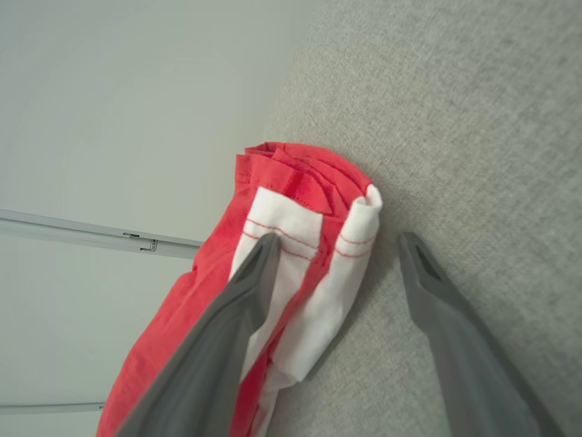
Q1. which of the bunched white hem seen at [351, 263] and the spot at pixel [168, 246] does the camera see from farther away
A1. spot at pixel [168, 246]

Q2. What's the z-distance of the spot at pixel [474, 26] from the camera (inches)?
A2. 3.2

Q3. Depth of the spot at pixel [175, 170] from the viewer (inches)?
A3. 25.8

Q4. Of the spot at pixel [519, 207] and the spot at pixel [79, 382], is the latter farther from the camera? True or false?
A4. true

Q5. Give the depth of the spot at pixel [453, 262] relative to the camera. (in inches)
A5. 3.0

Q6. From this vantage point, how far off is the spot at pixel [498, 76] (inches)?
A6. 2.9

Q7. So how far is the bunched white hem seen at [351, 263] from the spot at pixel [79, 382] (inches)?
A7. 53.9

